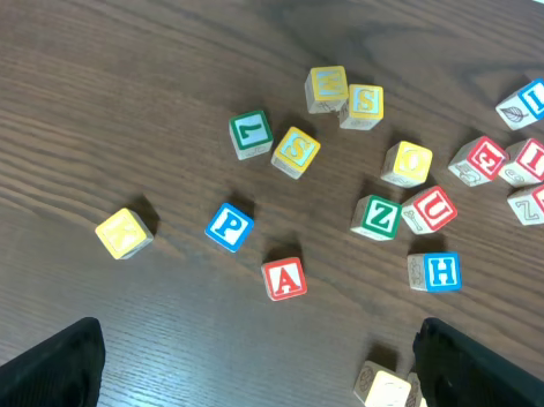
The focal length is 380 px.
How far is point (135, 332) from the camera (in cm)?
31.5
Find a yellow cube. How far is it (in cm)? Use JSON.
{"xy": [296, 151], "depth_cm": 31.4}
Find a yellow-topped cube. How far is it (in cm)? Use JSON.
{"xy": [327, 90], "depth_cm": 32.3}
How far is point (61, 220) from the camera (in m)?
0.324
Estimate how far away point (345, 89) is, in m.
0.324
